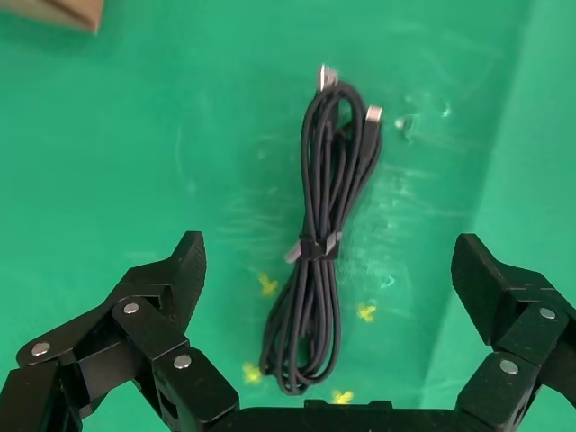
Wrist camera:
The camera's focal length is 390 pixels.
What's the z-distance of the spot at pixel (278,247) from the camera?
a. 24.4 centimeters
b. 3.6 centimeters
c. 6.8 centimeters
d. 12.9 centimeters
a
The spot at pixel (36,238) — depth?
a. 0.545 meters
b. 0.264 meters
b
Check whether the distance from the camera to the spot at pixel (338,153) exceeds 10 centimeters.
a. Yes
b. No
a
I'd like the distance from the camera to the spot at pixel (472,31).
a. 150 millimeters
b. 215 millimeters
b
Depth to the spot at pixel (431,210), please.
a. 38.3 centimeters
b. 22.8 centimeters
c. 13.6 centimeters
b
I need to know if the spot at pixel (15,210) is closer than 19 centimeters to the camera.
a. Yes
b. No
b
